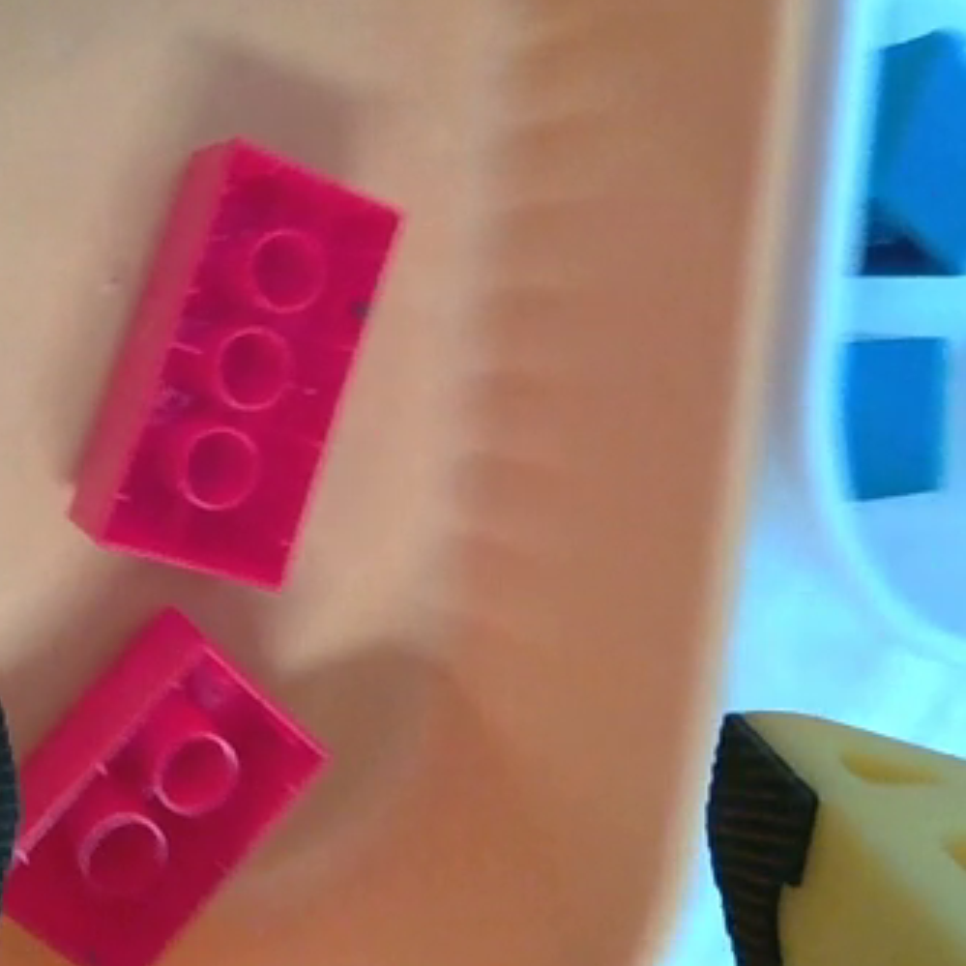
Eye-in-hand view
Q: Suppose a light puff of air blows the small blue brick @ <892, 378> slightly toward the camera's left. Do the small blue brick @ <892, 378> and the red lego @ <204, 453> end up closer together or further apart?
A: closer together
Q: Reading the camera's view from left to right, is the gripper reached after the small blue brick @ <892, 378>?
A: no
Q: To centre the red lego @ <204, 453> in a zoomed-in view, which direction should the image itself be dragged, right or left?
A: right
